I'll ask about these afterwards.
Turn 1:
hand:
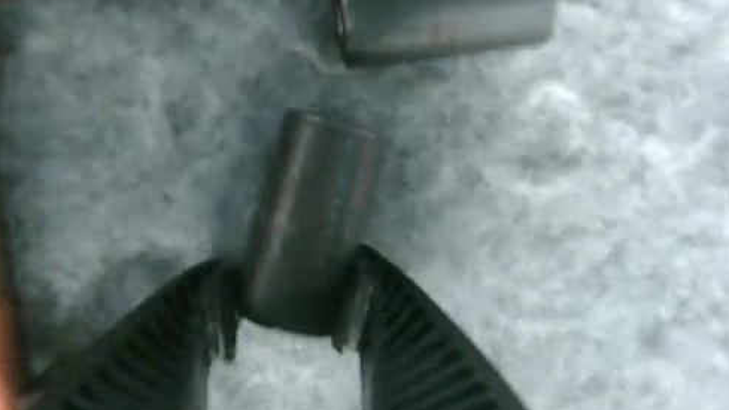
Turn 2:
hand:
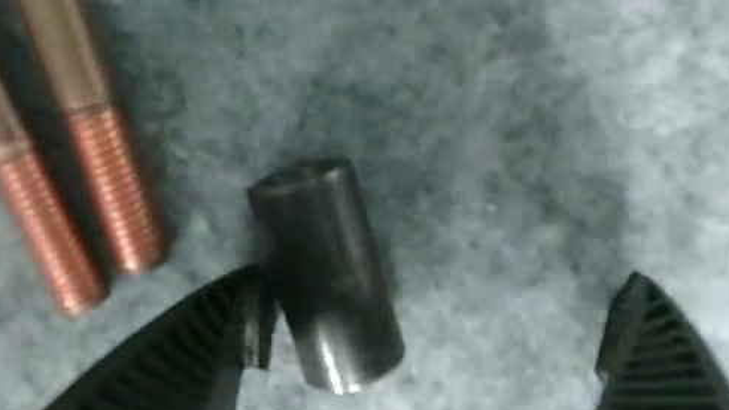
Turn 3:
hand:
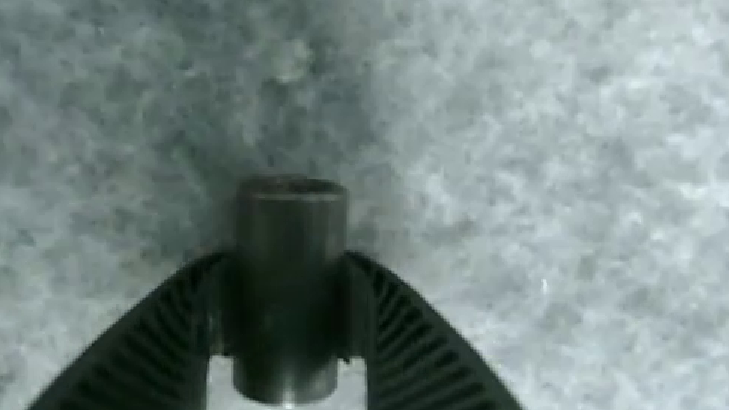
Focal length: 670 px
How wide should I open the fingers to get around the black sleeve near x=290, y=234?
2.1 cm
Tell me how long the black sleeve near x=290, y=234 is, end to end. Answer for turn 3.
3.8 cm
